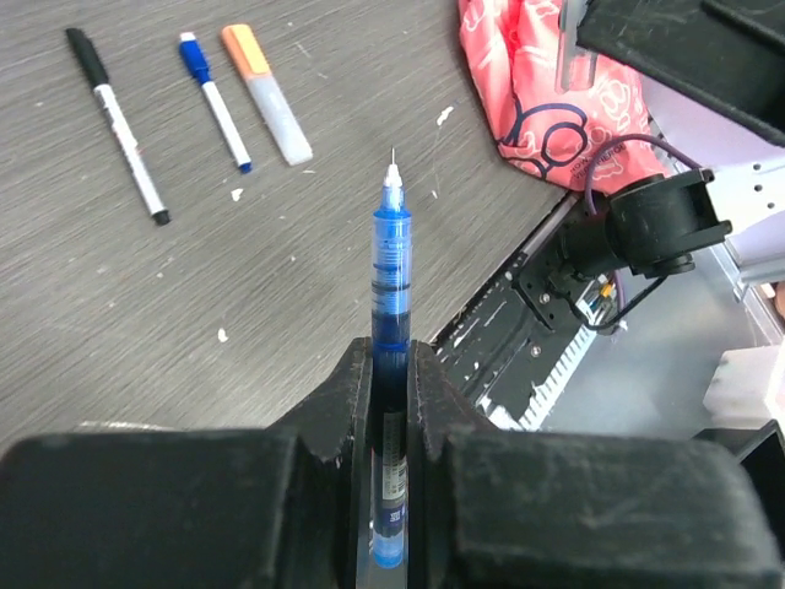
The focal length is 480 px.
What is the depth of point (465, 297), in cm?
45.0
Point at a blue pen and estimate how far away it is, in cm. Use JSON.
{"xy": [390, 282], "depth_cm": 11.7}
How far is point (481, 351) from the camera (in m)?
0.445
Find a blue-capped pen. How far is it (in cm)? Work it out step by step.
Position in the image: (191, 54)
Endpoints: (182, 33), (247, 171)
Apparent span = sqrt((247 - 182)^2 + (171 - 33)^2) = 153 px
Physical span: about 11.1 cm
Depth = focal length * physical span / apparent span = 480 * 11.1 / 153 = 34.8 cm
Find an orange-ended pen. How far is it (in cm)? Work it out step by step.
Position in the image: (238, 37)
Endpoints: (231, 25), (301, 162)
Apparent span = sqrt((301 - 231)^2 + (162 - 25)^2) = 154 px
Physical span: about 11.6 cm
Depth = focal length * physical span / apparent span = 480 * 11.6 / 154 = 36.2 cm
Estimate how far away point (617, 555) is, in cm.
3.0
